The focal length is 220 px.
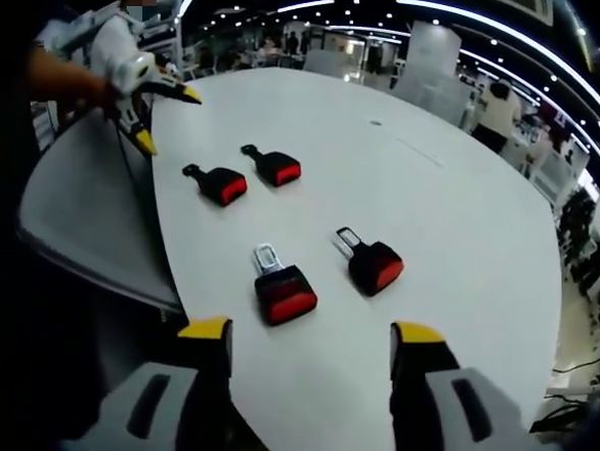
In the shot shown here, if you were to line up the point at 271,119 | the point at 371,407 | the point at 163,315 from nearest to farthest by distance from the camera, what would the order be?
1. the point at 371,407
2. the point at 163,315
3. the point at 271,119

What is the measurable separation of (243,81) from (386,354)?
1396 mm

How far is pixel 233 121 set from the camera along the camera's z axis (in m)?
0.539

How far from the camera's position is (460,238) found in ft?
0.919

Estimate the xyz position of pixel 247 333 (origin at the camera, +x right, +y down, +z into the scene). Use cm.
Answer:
(-5.0, 10.2, 18.3)

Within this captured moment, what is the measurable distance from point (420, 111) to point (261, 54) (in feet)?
14.632

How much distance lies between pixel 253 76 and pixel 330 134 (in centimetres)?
115.7

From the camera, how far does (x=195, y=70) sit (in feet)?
11.094

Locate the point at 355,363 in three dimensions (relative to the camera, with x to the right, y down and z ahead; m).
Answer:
(0.052, 0.128, 0.167)

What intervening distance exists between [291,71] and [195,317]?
1.842 meters

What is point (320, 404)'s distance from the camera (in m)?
0.139

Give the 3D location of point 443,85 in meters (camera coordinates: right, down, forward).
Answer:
(0.882, -0.867, 0.899)

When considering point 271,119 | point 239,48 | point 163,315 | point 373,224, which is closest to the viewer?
point 163,315

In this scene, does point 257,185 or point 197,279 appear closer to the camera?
point 197,279

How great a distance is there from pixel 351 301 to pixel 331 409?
0.372 feet

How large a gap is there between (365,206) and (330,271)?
128 mm

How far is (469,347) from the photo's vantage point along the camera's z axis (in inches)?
6.43

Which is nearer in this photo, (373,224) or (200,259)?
(200,259)

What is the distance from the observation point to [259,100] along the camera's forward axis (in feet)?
2.288

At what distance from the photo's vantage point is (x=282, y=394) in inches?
5.72

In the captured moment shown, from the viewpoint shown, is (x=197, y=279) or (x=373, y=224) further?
(x=373, y=224)

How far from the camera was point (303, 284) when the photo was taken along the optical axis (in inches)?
7.77

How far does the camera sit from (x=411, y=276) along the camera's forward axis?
0.233 meters
